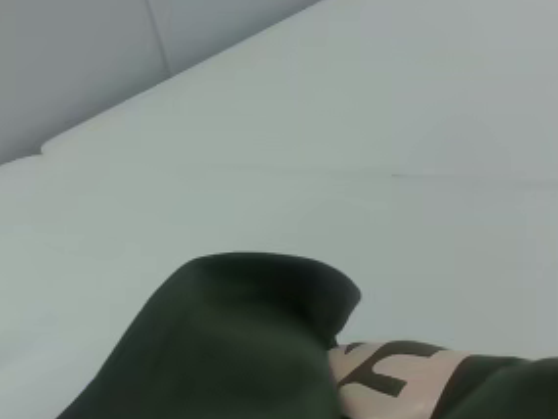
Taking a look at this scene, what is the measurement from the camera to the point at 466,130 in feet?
2.432

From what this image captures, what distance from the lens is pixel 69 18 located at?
1045 mm

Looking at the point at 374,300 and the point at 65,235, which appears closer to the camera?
the point at 374,300

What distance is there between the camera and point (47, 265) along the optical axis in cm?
72.5

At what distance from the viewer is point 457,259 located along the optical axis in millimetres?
572

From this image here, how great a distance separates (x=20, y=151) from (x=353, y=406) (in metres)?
0.696

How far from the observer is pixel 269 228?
0.680m

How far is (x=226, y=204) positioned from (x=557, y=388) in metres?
0.435

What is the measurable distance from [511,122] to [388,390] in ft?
1.257

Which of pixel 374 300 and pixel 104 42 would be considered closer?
pixel 374 300

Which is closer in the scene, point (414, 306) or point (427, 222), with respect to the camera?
point (414, 306)

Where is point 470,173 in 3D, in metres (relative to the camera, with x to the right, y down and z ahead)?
(0.105, -0.020, 0.671)

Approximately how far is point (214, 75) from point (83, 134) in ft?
0.454

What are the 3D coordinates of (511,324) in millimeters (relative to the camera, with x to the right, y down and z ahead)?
(95, 47, 500)

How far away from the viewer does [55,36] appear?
1.037 metres

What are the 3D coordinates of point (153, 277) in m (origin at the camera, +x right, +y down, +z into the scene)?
(-0.070, 0.038, 0.660)

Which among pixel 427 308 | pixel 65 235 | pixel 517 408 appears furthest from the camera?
pixel 65 235

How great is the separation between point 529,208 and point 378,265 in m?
0.080

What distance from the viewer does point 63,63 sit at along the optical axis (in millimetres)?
1044

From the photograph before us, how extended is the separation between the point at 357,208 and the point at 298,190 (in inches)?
2.55

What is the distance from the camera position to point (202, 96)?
39.71 inches

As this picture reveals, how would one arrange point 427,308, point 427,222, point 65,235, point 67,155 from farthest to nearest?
point 67,155, point 65,235, point 427,222, point 427,308

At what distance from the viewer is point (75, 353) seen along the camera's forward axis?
0.590m
